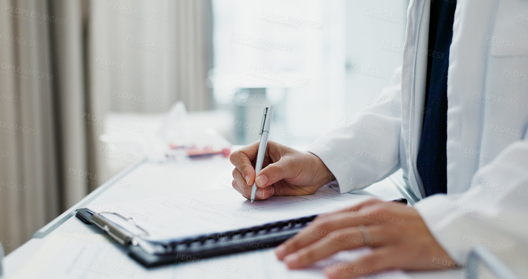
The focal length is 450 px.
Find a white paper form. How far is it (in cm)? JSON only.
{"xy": [223, 210], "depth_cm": 50.5}
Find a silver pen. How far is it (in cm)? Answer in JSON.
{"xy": [262, 144], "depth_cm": 57.9}
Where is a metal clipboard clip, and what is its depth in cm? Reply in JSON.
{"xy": [117, 228], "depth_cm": 44.2}
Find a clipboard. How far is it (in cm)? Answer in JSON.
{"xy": [193, 242], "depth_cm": 41.1}
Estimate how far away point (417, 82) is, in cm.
57.3
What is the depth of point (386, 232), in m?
0.38
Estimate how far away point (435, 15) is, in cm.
58.3
